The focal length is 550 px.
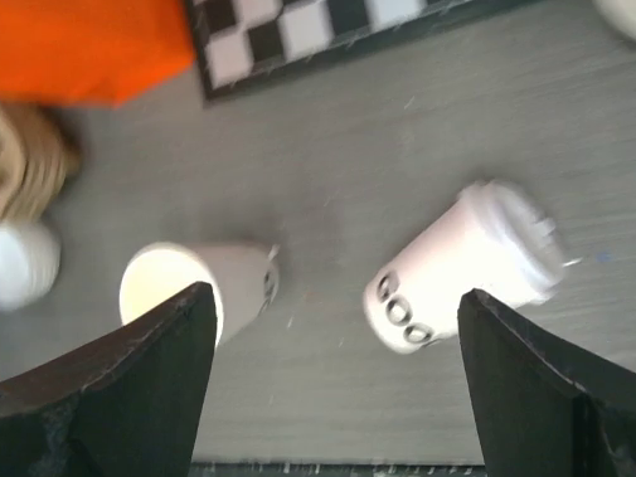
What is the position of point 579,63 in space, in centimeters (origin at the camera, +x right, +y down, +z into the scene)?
(18.0, -12.0, 36.1)

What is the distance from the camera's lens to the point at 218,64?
45.3 cm

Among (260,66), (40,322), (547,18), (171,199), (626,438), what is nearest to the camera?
(626,438)

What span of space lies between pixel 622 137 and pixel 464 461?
276mm

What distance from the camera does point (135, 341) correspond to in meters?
0.10

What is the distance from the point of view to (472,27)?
1.268 feet

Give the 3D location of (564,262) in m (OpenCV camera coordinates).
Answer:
(0.179, 0.017, 0.384)

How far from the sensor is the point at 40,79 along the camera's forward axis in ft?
1.37

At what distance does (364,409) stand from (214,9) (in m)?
0.36

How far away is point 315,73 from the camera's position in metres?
0.44

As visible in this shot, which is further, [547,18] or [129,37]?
[129,37]

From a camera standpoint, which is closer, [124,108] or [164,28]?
[164,28]

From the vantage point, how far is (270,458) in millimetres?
512

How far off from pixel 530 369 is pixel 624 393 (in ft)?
0.06

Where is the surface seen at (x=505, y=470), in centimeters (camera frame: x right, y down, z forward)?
(3.7, 4.6, 10.6)

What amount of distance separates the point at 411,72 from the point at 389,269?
0.15m

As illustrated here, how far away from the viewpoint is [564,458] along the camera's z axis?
3.02 inches

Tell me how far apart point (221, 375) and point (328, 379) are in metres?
0.11

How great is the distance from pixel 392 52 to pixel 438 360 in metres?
0.24

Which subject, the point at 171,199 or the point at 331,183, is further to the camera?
the point at 171,199

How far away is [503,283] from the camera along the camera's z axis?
0.33 metres

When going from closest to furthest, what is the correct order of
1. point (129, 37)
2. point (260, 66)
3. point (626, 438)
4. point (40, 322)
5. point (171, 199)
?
1. point (626, 438)
2. point (129, 37)
3. point (260, 66)
4. point (171, 199)
5. point (40, 322)

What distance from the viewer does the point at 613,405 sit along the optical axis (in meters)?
0.07
